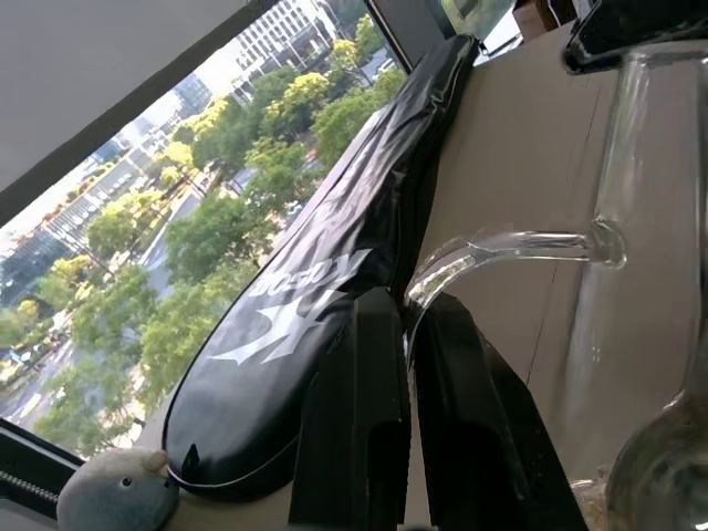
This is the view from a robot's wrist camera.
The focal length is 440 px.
Which is at a greater distance from the camera, point <58, 470> or point <414, 347>?
point <58, 470>
Estimate the distance from the camera to point <387, 211>. Answer in m.
0.344
I'm checking: point <52, 90> further than 0.94 m from the camera?
No
Need depth of point <277, 495> from the camera. Answer in m.
0.253
Depth estimate for point <41, 120>, please. Answer in m.
0.467
